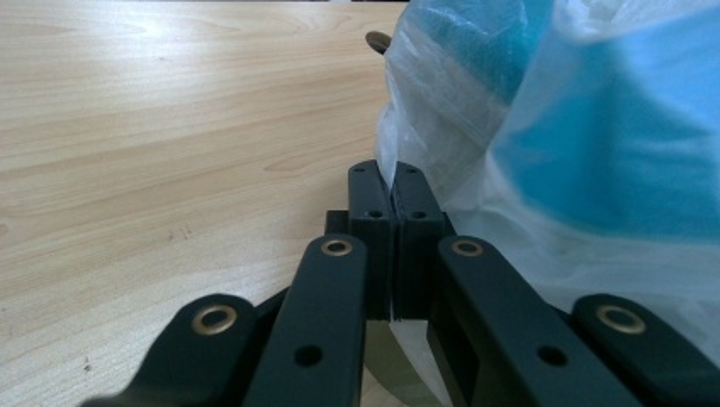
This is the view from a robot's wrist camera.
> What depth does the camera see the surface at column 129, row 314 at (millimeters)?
~200 mm
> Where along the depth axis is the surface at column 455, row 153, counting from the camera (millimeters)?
~151 mm
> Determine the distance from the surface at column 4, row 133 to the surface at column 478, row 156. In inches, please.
~11.0 in
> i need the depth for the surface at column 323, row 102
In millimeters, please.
~351 mm
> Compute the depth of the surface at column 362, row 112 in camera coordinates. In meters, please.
~0.365 m
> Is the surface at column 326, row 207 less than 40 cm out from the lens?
yes
